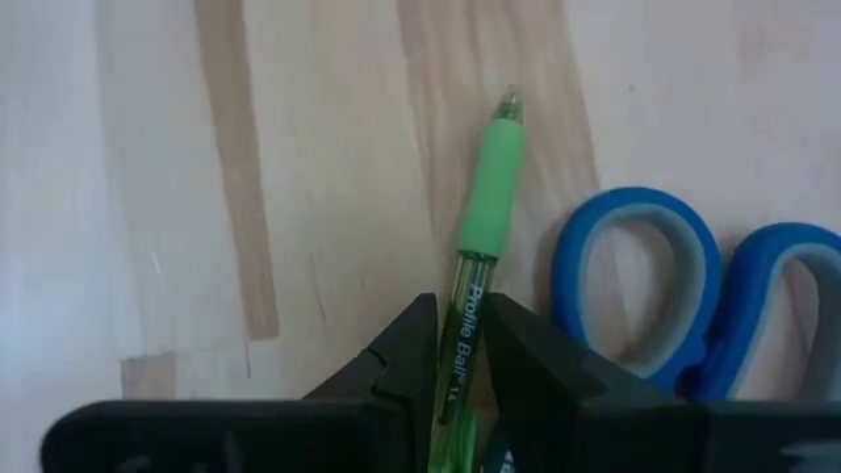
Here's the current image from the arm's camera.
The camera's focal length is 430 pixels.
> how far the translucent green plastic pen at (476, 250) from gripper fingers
~0.7 in
